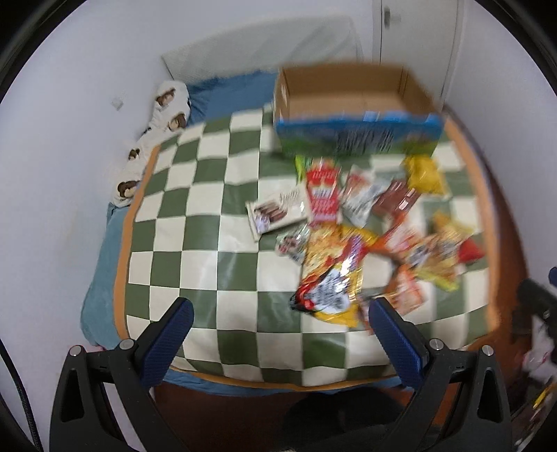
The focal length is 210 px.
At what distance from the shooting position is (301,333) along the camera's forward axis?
0.36 metres

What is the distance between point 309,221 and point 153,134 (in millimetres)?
1277

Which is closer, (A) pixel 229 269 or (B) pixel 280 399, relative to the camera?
(A) pixel 229 269

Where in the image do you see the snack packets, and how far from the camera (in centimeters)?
(352, 236), 36.5 centimeters

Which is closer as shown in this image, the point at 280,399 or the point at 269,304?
the point at 269,304

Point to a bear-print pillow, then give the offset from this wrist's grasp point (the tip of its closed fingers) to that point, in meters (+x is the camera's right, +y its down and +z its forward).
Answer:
(157, 139), offset (-0.763, -0.629, 0.936)

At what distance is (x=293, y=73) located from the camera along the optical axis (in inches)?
16.48

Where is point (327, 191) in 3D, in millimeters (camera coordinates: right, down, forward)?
(90, -86, 401)

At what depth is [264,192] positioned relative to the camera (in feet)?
1.42

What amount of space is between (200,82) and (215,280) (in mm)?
1760

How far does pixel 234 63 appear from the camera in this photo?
1237 millimetres

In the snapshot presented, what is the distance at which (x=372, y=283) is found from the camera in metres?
0.35

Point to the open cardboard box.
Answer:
(352, 97)

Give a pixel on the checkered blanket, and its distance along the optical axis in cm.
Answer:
(195, 223), 43.1 cm

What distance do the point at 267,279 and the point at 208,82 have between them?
68.83 inches

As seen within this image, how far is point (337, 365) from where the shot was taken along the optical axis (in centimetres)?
34.1

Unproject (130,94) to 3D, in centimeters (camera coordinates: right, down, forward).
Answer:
(-99.3, -93.4, 91.2)

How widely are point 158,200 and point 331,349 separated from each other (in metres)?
0.52

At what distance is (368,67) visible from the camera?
1.216 ft

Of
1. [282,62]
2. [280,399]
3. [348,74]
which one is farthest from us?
[282,62]

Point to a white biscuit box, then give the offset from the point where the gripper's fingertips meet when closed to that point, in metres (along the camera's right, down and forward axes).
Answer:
(279, 209), offset (-0.003, -0.086, 0.282)

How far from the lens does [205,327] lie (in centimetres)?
37.8
